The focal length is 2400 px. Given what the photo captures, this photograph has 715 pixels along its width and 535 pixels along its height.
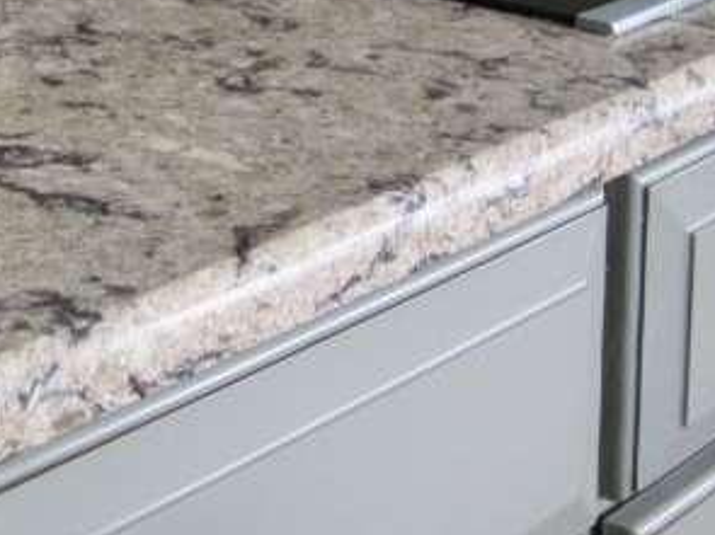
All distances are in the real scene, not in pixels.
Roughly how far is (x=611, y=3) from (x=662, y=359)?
0.53 ft

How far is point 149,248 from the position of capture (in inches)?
31.0

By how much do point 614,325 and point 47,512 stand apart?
0.37 meters

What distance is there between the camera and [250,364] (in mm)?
817

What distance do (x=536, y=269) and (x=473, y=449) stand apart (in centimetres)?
8

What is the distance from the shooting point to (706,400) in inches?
44.1

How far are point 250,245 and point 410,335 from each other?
126 millimetres

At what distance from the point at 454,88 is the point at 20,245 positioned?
0.85 ft

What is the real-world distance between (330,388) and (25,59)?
0.22m

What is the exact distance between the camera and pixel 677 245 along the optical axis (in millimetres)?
1065

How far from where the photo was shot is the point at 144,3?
1.08 meters

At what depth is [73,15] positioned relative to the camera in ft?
3.46

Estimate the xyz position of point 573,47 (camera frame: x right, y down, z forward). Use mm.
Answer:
(92, -95, 1053)

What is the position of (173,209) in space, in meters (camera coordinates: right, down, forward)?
(-0.06, -0.02, 0.82)

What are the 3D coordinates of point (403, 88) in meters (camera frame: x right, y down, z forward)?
(0.02, -0.07, 0.98)

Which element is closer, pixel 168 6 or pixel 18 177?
pixel 18 177

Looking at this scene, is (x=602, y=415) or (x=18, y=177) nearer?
(x=18, y=177)

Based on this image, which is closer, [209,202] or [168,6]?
[209,202]

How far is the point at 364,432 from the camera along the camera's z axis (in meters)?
0.89

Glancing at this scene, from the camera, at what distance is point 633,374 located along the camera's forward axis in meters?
1.06

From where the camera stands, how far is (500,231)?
93 centimetres
